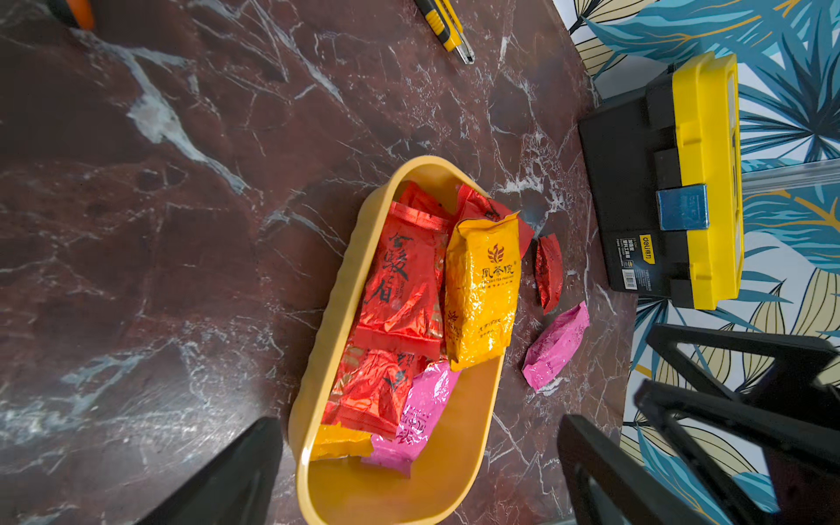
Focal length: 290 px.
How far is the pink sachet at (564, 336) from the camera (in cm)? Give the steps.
Actual size ~ 13.8 cm
Edges: (526, 380), (587, 311)
Size in pixels = sqrt((587 - 526)**2 + (380 - 311)**2) = 92 px
Distance = focal length * actual size / size in pixels = 290 * 13.8 / 92 = 43.5 cm
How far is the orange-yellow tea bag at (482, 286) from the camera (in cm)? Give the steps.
Actual size ~ 10.3 cm
Edges: (481, 362), (484, 219)
Size in pixels = sqrt((484 - 481)**2 + (362 - 219)**2) = 143 px
Distance = focal length * actual size / size in pixels = 290 * 10.3 / 143 = 20.9 cm
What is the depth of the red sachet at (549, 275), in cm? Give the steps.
Actual size ~ 10.3 cm
Edges: (545, 236), (553, 309)
Size in pixels = sqrt((553 - 545)**2 + (309 - 236)**2) = 73 px
Distance = focal length * actual size / size in pixels = 290 * 10.3 / 73 = 40.9 cm
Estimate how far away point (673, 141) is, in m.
0.42
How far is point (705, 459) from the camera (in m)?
0.14
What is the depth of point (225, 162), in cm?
19.1
